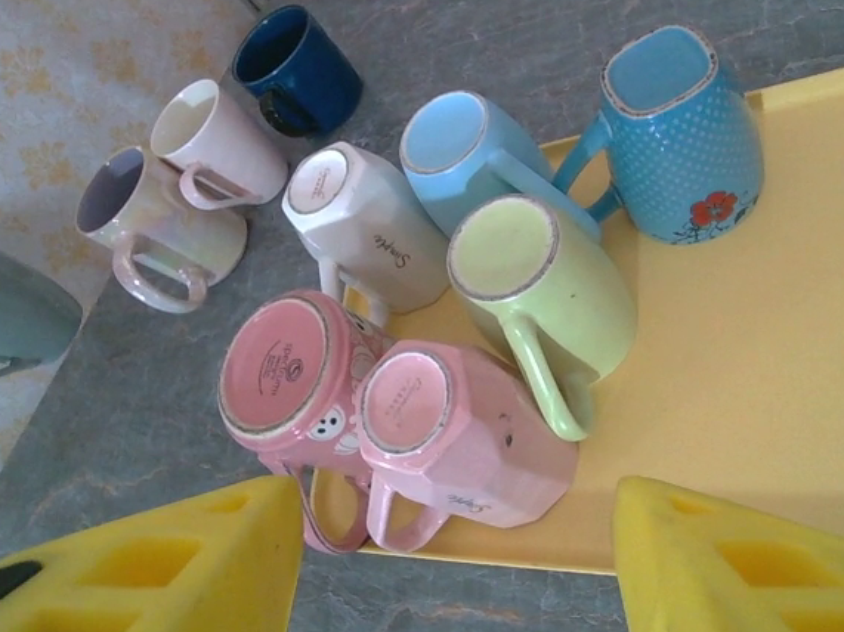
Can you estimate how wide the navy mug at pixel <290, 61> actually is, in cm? My estimate is 11.9cm.
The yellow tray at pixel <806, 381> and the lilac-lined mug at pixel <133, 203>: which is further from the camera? The lilac-lined mug is further away.
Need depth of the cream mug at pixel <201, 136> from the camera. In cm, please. It's roughly 46.8cm from the lens.
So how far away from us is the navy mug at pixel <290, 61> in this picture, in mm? About 484mm from the camera.
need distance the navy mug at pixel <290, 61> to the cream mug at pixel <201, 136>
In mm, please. I get 97mm.
